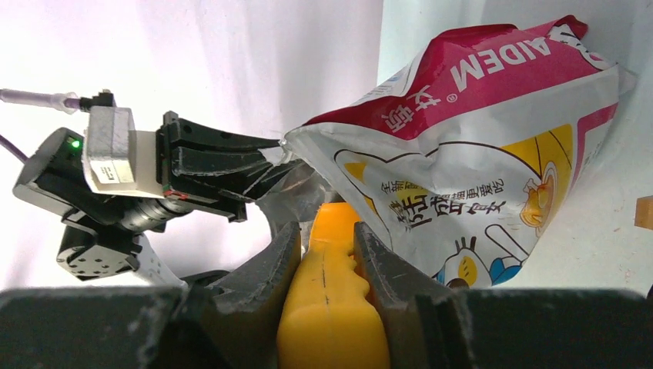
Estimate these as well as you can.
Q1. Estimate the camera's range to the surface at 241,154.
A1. Depth: 28.9cm.

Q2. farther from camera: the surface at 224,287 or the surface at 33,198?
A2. The surface at 33,198 is farther.

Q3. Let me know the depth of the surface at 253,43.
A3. I'd say 64.2cm.

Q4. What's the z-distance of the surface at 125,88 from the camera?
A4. The surface at 125,88 sits about 61.0cm away.

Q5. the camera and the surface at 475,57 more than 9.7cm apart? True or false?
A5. True

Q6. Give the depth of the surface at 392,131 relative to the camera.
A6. Roughly 22.1cm from the viewpoint.

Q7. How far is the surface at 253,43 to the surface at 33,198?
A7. I get 47.7cm.

